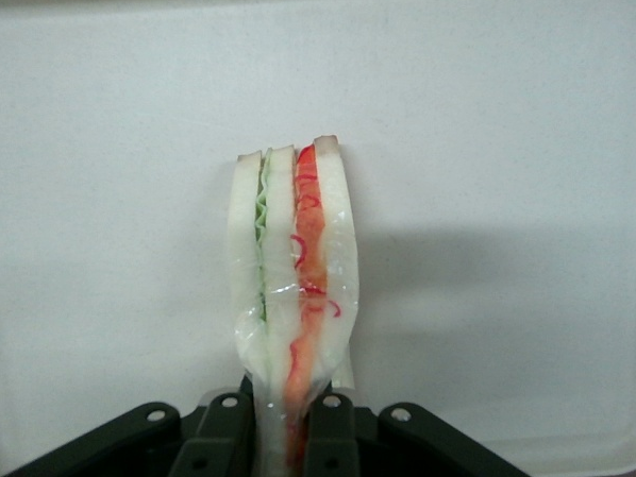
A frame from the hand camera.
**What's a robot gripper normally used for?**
It's used to grasp and hold objects so they can be moved.

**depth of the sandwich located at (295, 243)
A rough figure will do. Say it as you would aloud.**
fifteen centimetres

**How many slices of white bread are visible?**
Three slices

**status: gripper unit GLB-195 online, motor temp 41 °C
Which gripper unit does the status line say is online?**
GLB-195

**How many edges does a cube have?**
12 edges

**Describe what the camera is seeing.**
A black gripper is at a clear-wrapped sandwich with green and orange-red fillings, against a plain whitish surface.

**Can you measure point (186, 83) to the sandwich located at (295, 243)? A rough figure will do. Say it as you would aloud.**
eleven centimetres

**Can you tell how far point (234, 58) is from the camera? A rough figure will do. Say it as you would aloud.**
twenty centimetres

